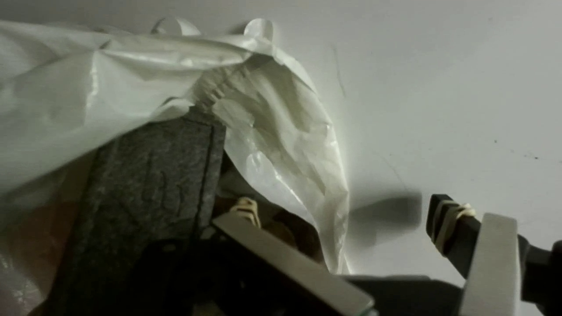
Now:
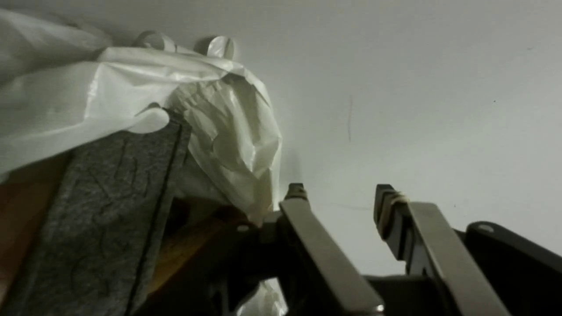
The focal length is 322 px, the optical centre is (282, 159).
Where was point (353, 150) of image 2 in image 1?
[352, 101]
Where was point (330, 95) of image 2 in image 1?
[311, 46]
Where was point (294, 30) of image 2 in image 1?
out of view
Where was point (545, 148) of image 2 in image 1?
out of view
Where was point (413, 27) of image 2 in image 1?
out of view
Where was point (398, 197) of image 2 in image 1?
on the gripper
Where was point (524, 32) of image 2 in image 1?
out of view
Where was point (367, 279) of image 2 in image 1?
on the gripper
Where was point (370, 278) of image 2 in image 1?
on the gripper
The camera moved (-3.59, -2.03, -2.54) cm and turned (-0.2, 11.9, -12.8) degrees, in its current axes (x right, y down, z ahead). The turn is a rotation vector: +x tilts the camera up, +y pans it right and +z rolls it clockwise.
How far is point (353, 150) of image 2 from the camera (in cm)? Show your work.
Match in image 1: (352, 101)
Lens distortion: small
With the camera's turn undone = (352, 101) rotated by (0.2, -11.9, 12.8) degrees = (295, 111)
Shift in x = 295 - 353 = -58 px
Pixels from centre = 295 - 282 = 13 px
Depth = (focal length * move right - pixels from centre * move ahead) / shift = (322 * (-3.59) - 13 * (-2.54)) / (-58) = (-1155.98 - (-33.02)) / (-58) = -1122.96 / (-58) = 19.4 cm
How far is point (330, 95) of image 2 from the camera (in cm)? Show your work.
Match in image 1: (311, 46)
Lens distortion: small
With the camera's turn undone = (311, 46) rotated by (0.2, -11.9, 12.8) degrees = (269, 47)
Shift in x = 269 - 330 = -61 px
Pixels from centre = 269 - 282 = -13 px
Depth = (focal length * move right - pixels from centre * move ahead) / shift = (322 * (-3.59) - (-13) * (-2.54)) / (-61) = (-1155.98 - 33.02) / (-61) = -1189 / (-61) = 19.5 cm
